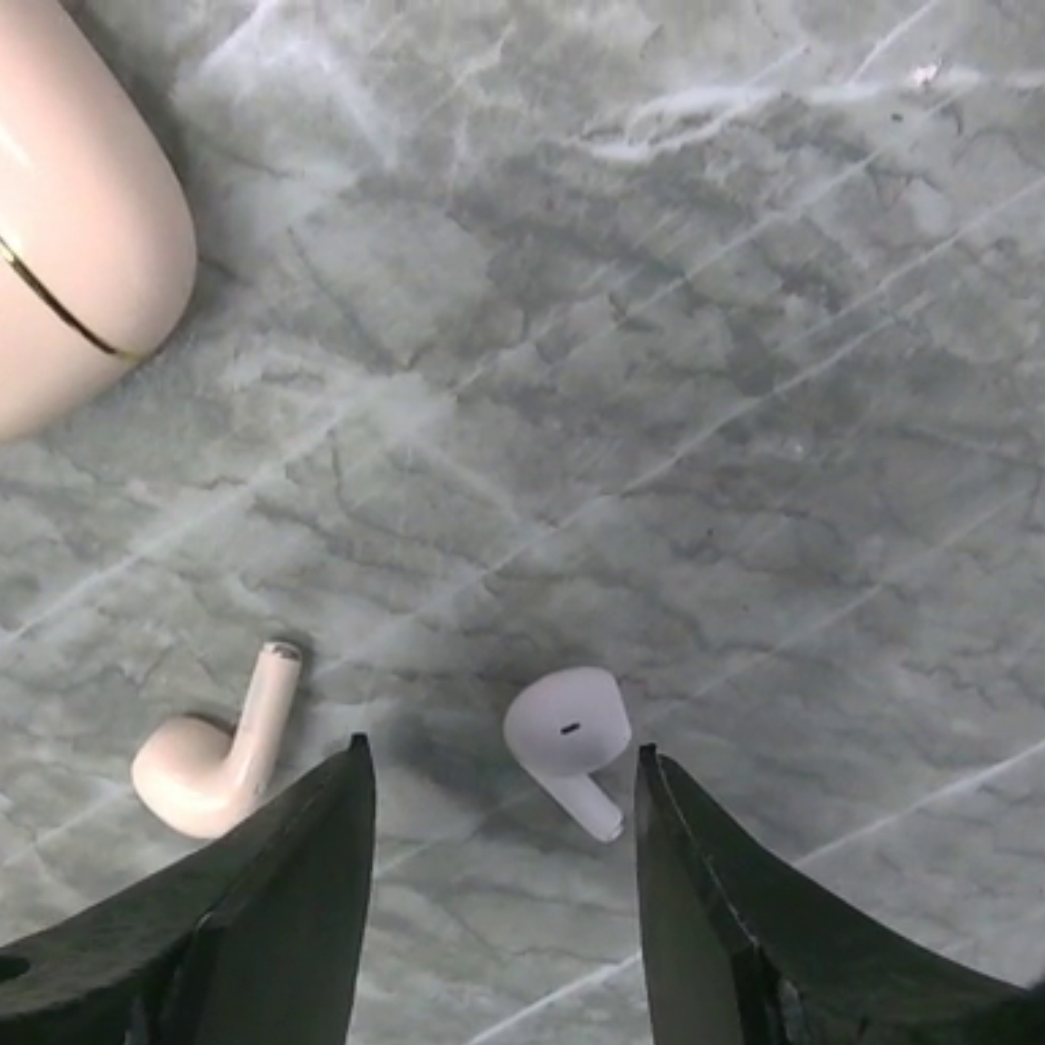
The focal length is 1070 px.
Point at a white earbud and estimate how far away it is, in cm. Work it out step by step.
Pixel: (567, 727)
Endpoints: (544, 789), (625, 709)
Apparent span = √((625 − 544)² + (789 − 709)²) = 114 px
Actual span ≈ 1.8 cm
Distance from the camera = focal length × actual span / apparent span = 1070 × 1.8 / 114 = 16.9 cm
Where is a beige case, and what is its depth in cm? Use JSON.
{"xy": [42, 273], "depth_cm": 10.7}
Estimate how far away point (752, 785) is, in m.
0.170
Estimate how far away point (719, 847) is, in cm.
10.5
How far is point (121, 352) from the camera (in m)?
0.116
